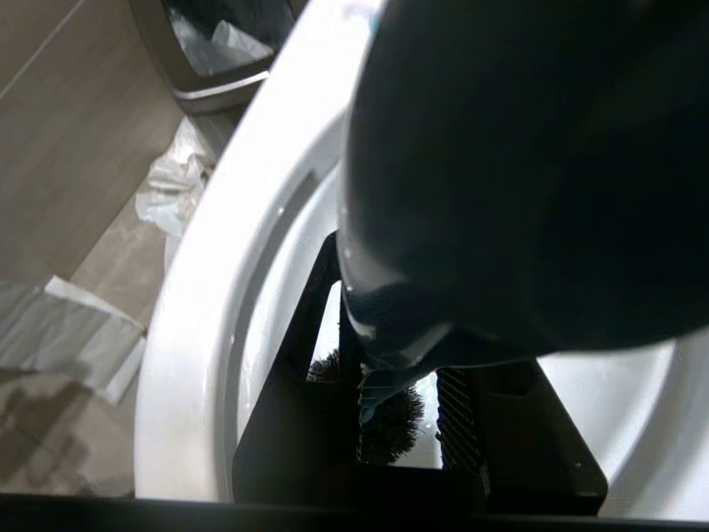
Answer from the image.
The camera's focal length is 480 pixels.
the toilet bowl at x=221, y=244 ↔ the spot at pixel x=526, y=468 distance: 244 millimetres
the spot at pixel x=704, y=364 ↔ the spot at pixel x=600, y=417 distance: 82 millimetres
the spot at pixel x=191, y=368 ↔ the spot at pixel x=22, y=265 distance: 506 millimetres
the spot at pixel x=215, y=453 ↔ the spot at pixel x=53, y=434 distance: 578 millimetres
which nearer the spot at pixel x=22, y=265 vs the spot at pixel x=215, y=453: the spot at pixel x=215, y=453
